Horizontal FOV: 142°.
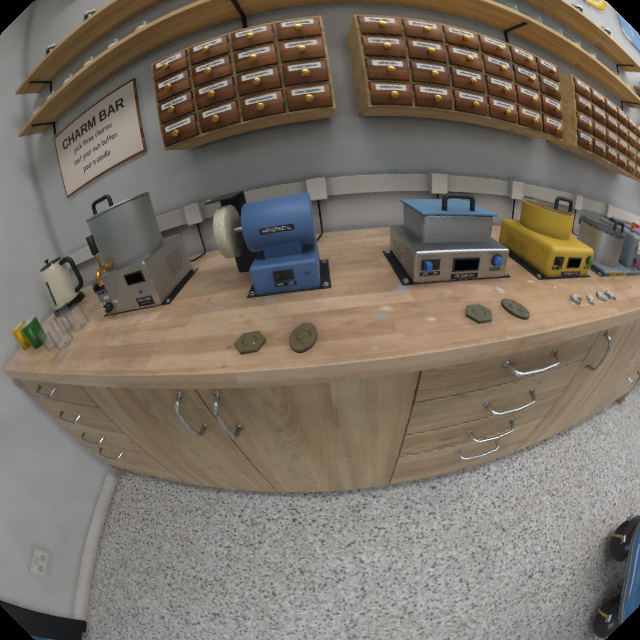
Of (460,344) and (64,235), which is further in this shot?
(64,235)

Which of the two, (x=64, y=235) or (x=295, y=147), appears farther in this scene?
(x=64, y=235)

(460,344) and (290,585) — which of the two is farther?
(290,585)

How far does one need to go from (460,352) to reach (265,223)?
0.416 metres

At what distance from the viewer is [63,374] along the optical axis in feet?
1.315

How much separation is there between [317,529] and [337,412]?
2.464 ft

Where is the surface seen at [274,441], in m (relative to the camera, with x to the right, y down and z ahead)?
(-0.111, 0.296, 0.576)

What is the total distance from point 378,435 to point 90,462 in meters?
1.468

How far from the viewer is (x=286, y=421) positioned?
51.8 centimetres

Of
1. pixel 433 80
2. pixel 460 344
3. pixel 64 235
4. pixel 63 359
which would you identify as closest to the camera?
pixel 460 344

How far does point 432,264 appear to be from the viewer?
472mm

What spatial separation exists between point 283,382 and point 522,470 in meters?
1.274

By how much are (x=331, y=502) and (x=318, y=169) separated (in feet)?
4.202

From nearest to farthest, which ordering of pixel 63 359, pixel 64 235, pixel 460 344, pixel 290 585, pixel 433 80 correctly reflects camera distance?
1. pixel 460 344
2. pixel 433 80
3. pixel 63 359
4. pixel 290 585
5. pixel 64 235

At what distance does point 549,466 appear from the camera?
0.768 metres

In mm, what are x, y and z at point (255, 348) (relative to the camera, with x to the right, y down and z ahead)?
(-101, 45, 395)

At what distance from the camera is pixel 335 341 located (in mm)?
397

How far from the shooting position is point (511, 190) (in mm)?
696

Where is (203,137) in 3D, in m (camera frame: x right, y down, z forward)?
(-0.320, -0.502, 0.536)

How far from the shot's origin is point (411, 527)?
2.516ft

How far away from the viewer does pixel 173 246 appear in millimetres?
639

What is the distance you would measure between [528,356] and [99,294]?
109.9 cm

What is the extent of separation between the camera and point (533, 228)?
0.497m
